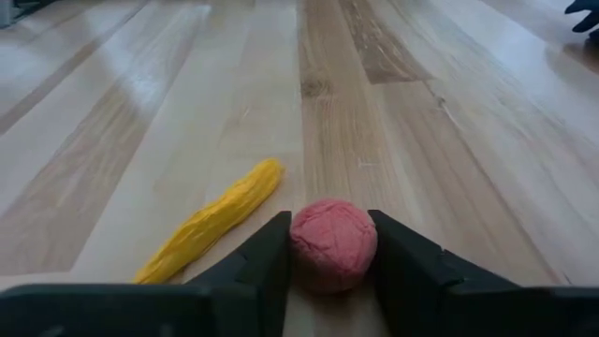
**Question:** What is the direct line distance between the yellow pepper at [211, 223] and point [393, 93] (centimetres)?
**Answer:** approximately 12.0 centimetres

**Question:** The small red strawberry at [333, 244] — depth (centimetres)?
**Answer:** approximately 8.6 centimetres

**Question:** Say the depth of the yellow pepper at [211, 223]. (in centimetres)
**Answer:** approximately 10.4 centimetres

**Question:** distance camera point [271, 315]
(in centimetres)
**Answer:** approximately 7.0 centimetres

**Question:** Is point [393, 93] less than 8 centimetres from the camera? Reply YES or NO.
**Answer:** NO

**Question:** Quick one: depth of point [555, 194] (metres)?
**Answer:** approximately 0.112 metres

